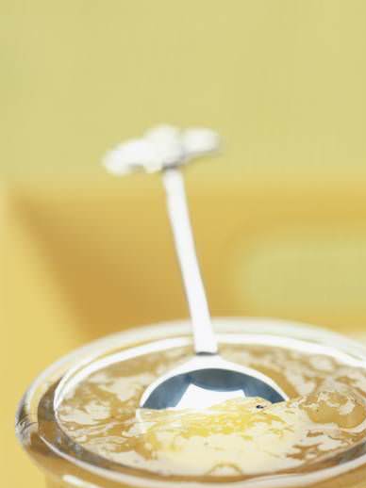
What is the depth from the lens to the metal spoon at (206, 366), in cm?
44.8
